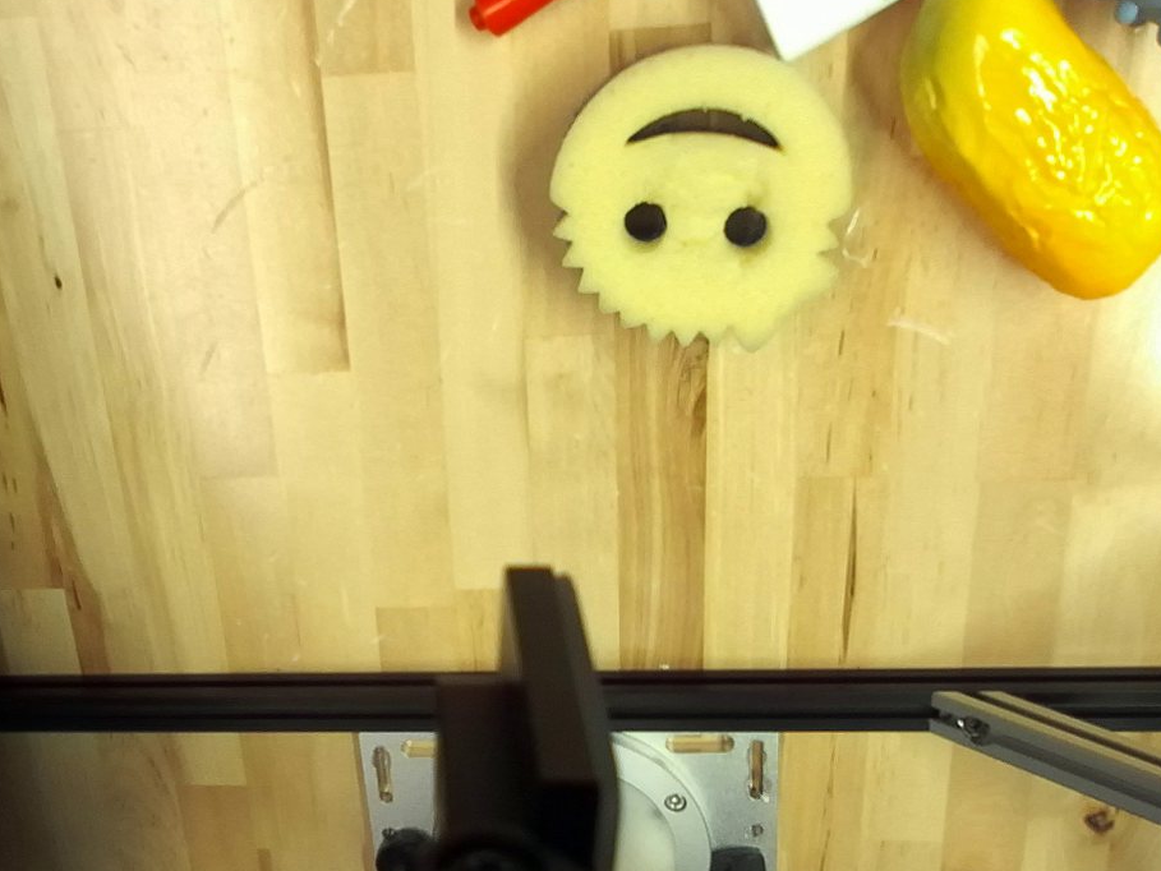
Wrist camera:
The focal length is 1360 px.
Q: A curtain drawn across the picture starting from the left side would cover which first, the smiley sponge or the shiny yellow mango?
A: the smiley sponge
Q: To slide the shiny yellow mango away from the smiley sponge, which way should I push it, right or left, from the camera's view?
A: right
